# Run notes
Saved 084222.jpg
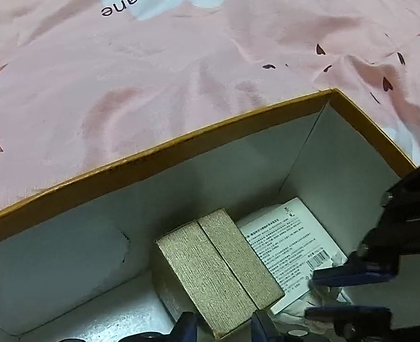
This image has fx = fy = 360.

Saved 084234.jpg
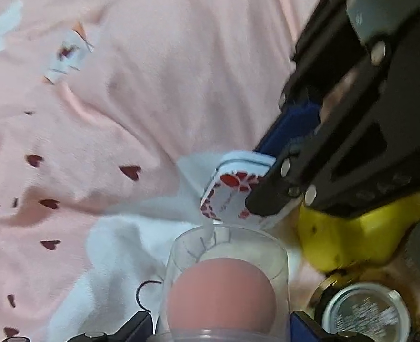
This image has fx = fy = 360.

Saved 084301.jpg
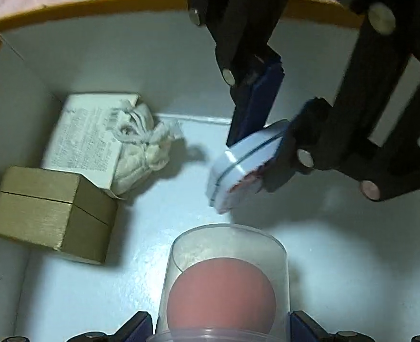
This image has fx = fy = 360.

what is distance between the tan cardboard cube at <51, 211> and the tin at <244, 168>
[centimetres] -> 10.8 centimetres.
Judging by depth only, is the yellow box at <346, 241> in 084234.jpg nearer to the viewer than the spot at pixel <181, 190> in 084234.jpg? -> Yes.
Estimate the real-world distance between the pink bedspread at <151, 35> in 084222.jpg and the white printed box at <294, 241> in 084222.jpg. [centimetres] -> 26.1 centimetres.
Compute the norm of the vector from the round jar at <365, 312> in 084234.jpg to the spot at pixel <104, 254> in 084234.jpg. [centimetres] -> 16.1 centimetres.
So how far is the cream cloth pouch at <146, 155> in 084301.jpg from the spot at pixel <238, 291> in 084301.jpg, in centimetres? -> 10.4 centimetres.
